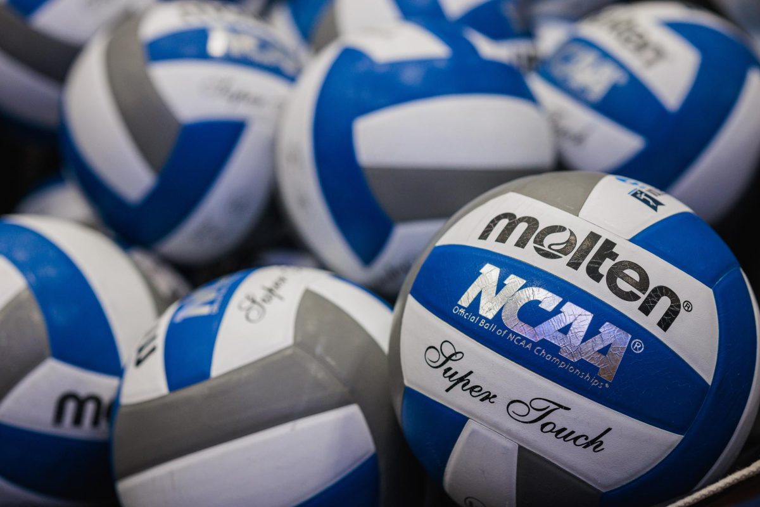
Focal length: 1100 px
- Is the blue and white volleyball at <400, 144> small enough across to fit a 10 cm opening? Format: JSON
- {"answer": false}
